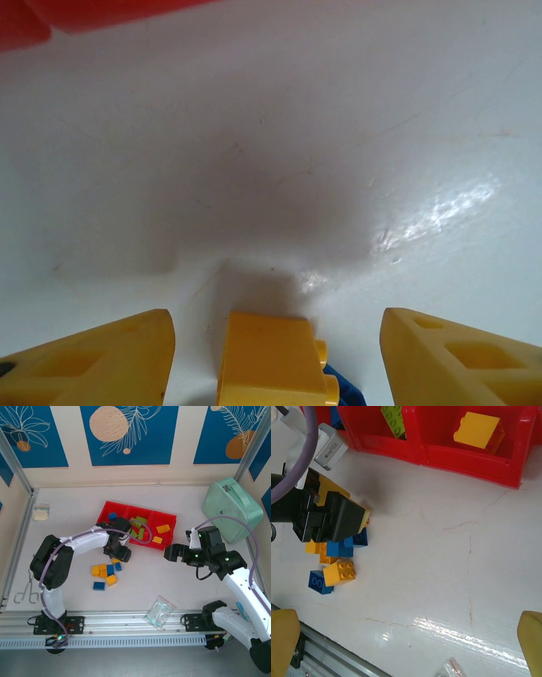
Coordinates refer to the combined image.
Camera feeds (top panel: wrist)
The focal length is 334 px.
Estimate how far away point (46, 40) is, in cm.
9.0
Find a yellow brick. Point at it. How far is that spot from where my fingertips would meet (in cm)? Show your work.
Where the fingertips would meet: at (276, 326), depth ≈ 9.4 cm
Yellow brick: at (271, 359), depth ≈ 9.7 cm
Forward = object depth − fingertip depth = 9.7 − 9.4 = 0.3 cm
Right of the fingertips ≈ -0.2 cm
Down from the fingertips ≈ 1.1 cm
Total distance = √(forward² + right² + down²) = √(0.3² + (-0.2)² + 1.1²) = 1.2 cm
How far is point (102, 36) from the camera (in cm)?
9.0
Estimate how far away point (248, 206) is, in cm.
10.7
